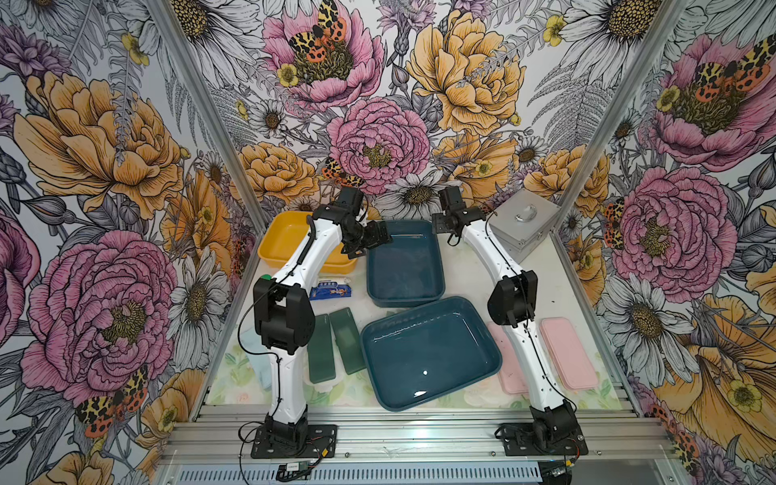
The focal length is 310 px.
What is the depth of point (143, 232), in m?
0.685
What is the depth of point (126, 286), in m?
0.641
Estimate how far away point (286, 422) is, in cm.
64.1
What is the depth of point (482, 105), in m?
0.923
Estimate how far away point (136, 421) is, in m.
0.665
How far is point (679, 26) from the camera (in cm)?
72.9
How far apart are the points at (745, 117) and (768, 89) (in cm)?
5.0
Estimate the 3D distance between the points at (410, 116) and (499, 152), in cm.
32.7
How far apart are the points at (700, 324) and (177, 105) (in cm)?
136.0
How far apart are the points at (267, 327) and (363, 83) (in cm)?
70.6
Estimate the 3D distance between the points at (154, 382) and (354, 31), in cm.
98.0
